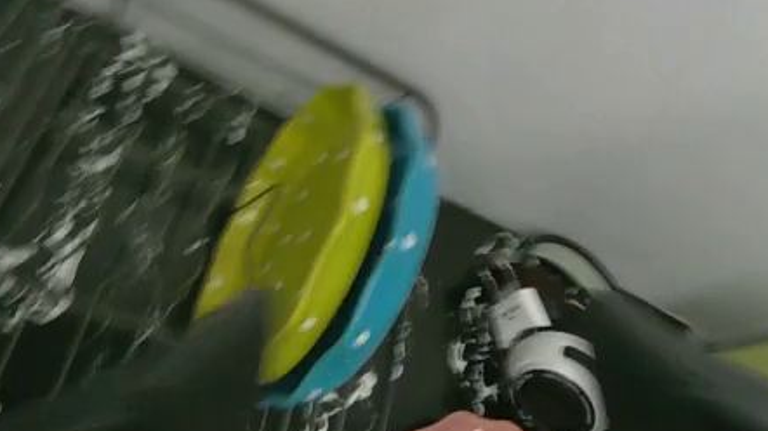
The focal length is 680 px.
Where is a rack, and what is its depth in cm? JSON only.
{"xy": [49, 214], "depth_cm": 42.5}
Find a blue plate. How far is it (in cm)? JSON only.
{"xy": [374, 303], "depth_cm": 33.0}
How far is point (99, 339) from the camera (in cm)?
41.7
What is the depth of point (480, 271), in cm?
59.4
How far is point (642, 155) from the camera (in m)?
0.51
